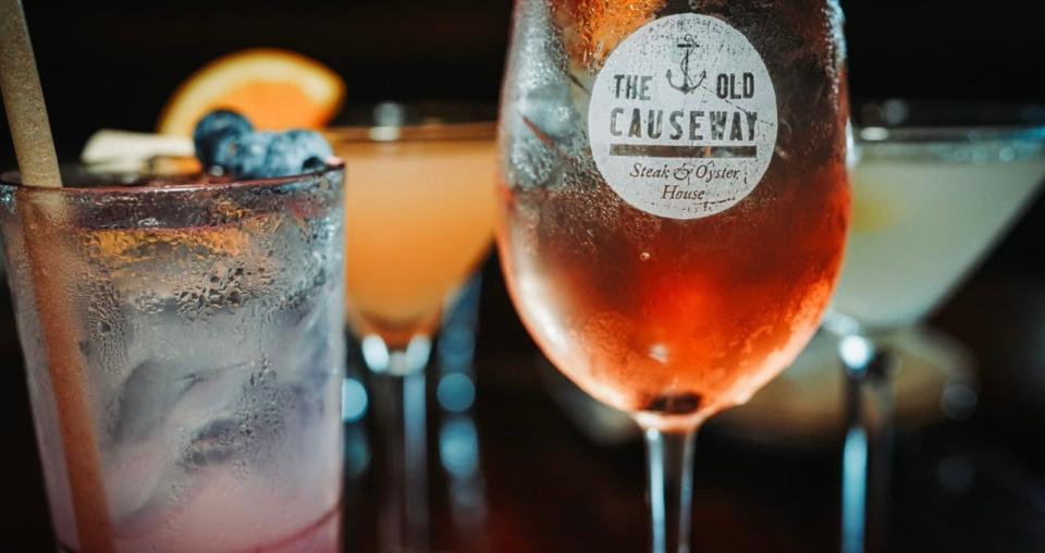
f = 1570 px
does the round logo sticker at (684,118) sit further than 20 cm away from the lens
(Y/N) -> Y
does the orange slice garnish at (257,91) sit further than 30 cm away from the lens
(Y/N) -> Y
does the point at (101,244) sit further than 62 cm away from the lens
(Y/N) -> N
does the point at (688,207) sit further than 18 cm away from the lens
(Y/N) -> Y
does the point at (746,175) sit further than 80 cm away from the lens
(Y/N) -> N
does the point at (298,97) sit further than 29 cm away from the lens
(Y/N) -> Y
